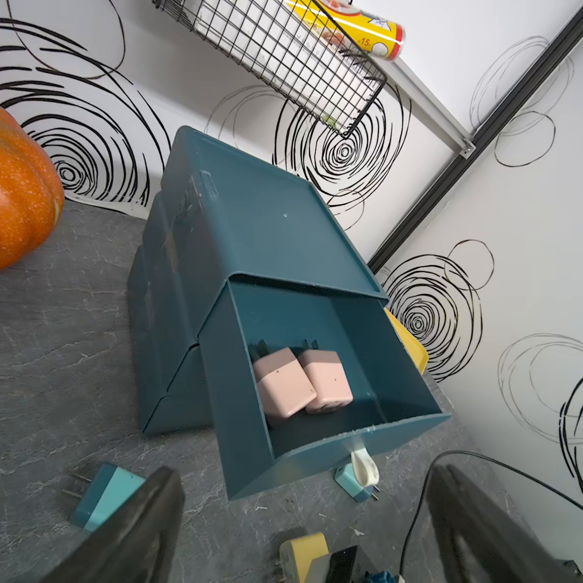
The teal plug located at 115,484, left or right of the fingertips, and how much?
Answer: 16.0 centimetres to the left
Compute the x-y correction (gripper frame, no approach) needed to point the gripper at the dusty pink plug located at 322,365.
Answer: 1.6 centimetres to the right, 9.0 centimetres down
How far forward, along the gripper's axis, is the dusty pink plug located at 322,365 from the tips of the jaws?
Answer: 16.3 centimetres
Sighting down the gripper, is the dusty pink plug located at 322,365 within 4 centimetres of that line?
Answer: nope
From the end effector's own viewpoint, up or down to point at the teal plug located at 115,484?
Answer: down
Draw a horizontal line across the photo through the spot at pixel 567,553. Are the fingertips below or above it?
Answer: above
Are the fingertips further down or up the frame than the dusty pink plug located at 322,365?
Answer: down
